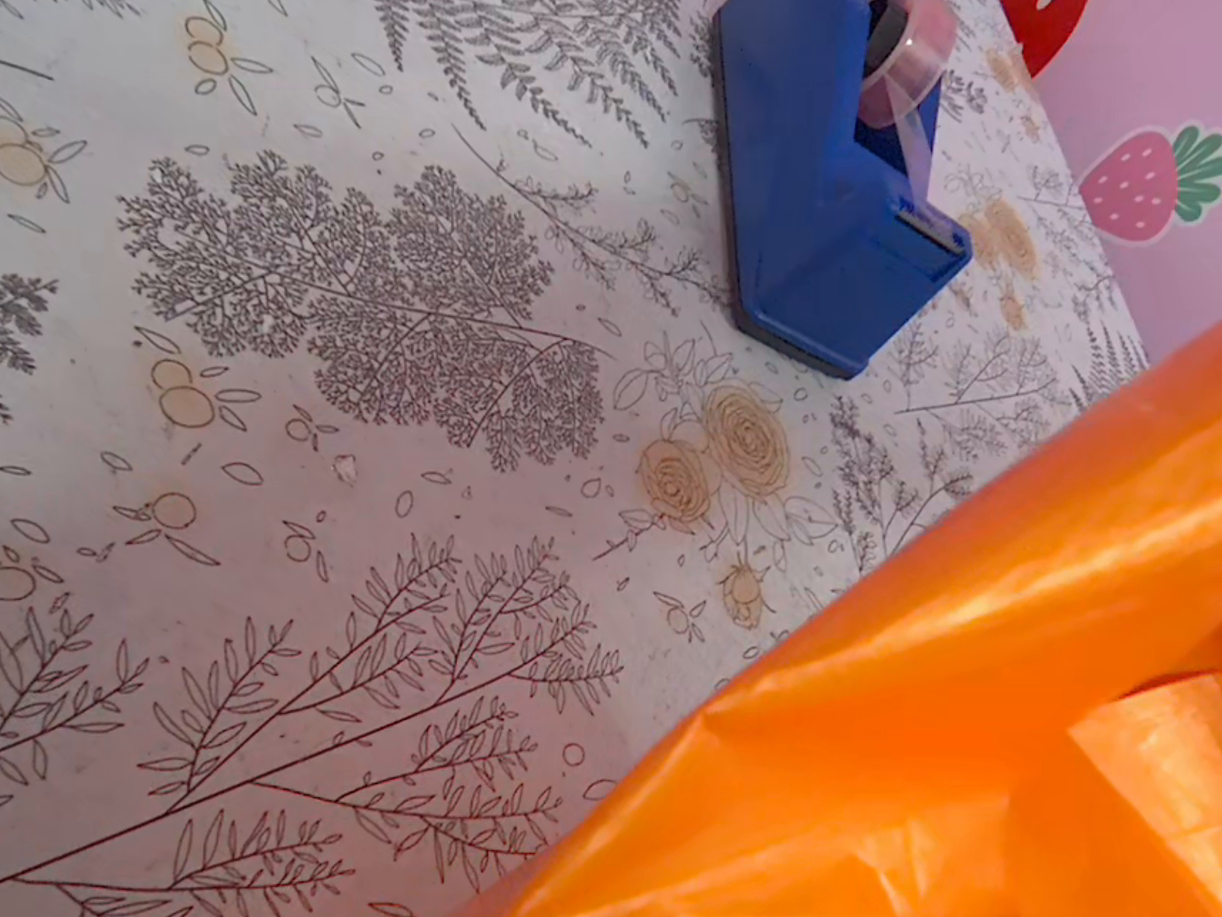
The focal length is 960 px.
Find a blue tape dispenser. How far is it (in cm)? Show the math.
Location: (832, 32)
Opposite edges: (721, 140), (936, 125)
Size in the image = √((936 - 721)² + (140 - 125)²) = 216 px
Physical size ≈ 7.9 cm
Depth = focal length × physical size / size in the image = 960 × 7.9 / 216 = 35.1 cm
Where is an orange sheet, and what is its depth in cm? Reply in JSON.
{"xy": [1175, 794], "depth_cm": 12.4}
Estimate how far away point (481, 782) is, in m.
0.230
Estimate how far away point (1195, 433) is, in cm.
8.7
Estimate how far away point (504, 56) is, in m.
0.319
